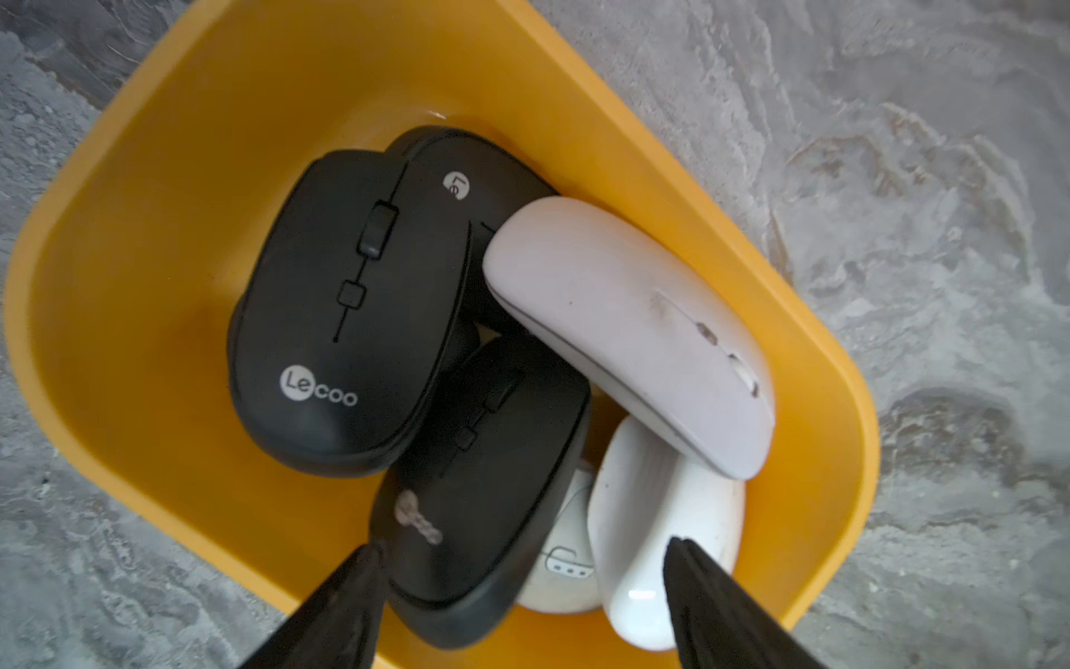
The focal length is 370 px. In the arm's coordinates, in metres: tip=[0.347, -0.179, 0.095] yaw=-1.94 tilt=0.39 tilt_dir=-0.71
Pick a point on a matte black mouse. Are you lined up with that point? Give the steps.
Matte black mouse: pixel (481, 491)
Where the gripper would land: (520, 531)
Gap right in the picture ~ -0.011 m
Gap up in the picture ~ 0.006 m
Picture right, in the arm's axes = (cos(yaw), sin(yaw)) = (cos(-1.94), sin(-1.94)) = (-0.361, -0.933)
Picture up, in the arm's axes = (-sin(yaw), cos(yaw)) = (0.933, -0.361)
Move = gap right * picture right + gap up * picture up = -0.011 * (-0.361, -0.933) + 0.006 * (0.933, -0.361) = (0.010, 0.008) m
Target = tip + move = (0.347, -0.179) + (0.010, 0.008) = (0.357, -0.171) m
Length of the move = sqrt(0.010**2 + 0.008**2) = 0.013 m
Lined up (within 0.02 m)? 0.013 < 0.02, so yes
